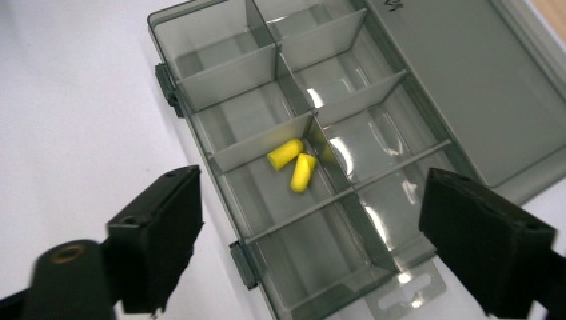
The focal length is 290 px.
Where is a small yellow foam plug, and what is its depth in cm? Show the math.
Location: (305, 166)
Endpoints: (296, 190), (308, 155)
Apparent size = sqrt((308 - 296)^2 + (190 - 155)^2) = 37 px
True size ≈ 2.4 cm
Distance from the camera = focal length * true size / apparent size = 290 * 2.4 / 37 = 18.8 cm
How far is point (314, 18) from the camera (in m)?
0.23
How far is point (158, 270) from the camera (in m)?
0.07
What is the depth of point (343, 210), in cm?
18.9
